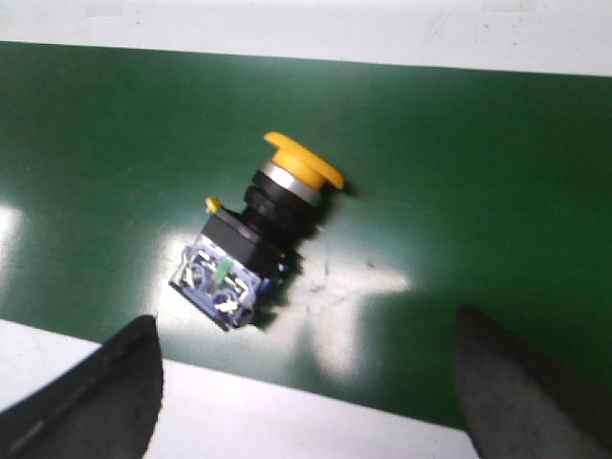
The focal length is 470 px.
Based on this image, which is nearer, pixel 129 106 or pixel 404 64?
pixel 404 64

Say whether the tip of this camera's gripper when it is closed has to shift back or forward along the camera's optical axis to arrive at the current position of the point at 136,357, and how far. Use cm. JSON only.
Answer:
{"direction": "back", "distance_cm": 2.1}

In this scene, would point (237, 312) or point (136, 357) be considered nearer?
point (136, 357)

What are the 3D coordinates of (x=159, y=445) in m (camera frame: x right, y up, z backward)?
(-0.067, -0.106, -0.222)

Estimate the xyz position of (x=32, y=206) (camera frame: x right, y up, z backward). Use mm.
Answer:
(-143, 7, -252)

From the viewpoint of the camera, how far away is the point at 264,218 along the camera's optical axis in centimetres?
19.5

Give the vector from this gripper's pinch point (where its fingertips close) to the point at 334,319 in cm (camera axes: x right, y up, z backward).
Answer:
(1.1, -1.3, -9.2)

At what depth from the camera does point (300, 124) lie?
22.9cm

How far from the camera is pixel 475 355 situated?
0.099 meters

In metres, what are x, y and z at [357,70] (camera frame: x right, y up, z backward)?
(0.026, 0.071, -0.228)

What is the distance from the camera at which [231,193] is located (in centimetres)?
23.0

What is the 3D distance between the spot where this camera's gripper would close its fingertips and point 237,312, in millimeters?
80

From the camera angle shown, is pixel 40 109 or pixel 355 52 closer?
pixel 355 52

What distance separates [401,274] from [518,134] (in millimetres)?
79

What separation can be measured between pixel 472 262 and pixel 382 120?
0.248 feet

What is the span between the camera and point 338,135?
0.224 metres

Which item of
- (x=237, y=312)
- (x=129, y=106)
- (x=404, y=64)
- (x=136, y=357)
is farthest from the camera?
(x=129, y=106)

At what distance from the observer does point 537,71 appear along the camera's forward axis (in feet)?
0.696

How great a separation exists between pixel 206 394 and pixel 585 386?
177 millimetres

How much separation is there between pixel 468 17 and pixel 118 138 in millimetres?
185

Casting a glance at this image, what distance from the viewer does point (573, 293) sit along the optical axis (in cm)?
19.0

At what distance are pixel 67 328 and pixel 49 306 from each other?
16 mm

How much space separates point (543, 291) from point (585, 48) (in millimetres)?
110

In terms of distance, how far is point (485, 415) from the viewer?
0.097m

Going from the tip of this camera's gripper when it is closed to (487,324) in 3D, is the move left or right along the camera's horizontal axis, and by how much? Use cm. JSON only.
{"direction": "right", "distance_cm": 3.7}

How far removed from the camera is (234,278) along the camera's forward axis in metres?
0.190

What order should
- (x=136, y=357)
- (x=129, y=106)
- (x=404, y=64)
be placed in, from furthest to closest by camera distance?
(x=129, y=106)
(x=404, y=64)
(x=136, y=357)
